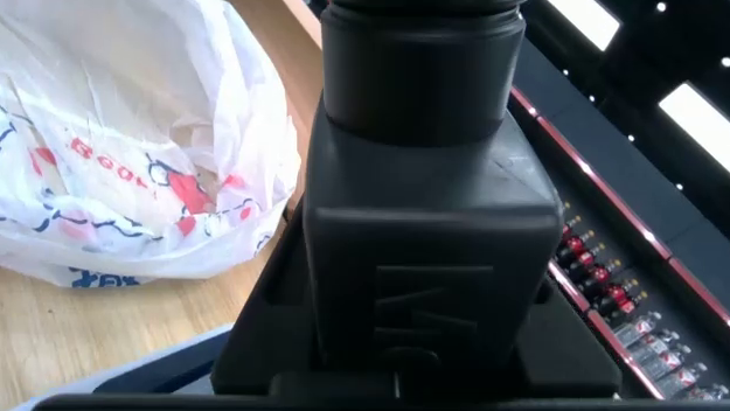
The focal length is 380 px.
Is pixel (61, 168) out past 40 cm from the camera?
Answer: no
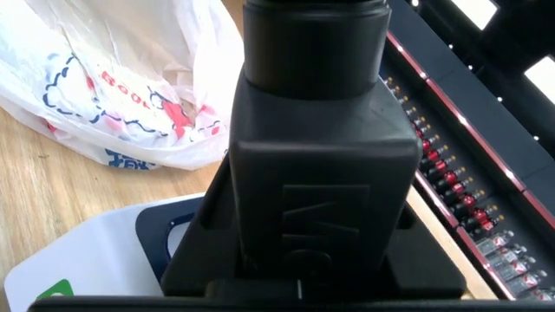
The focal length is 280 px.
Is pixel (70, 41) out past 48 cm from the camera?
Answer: no
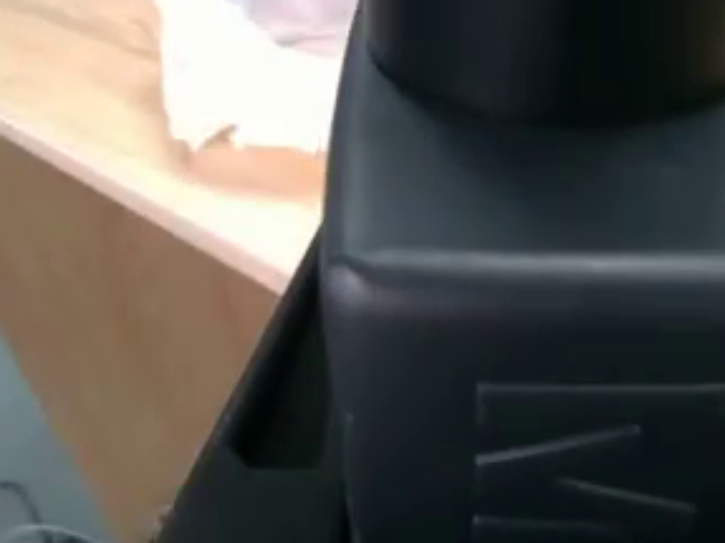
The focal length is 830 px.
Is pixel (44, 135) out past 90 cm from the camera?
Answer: no
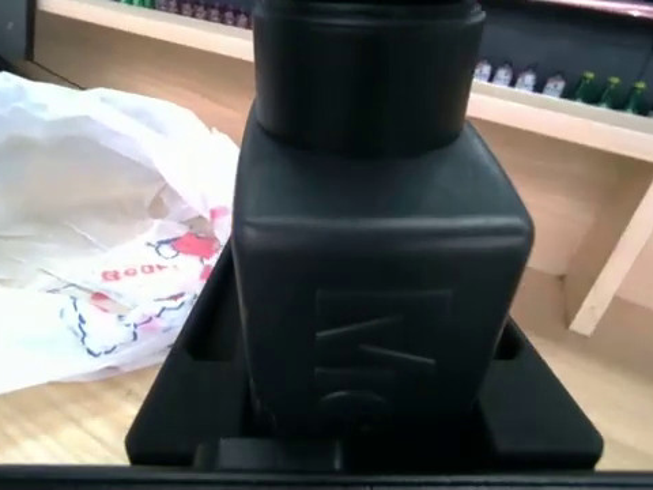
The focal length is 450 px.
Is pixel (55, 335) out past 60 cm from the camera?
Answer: no
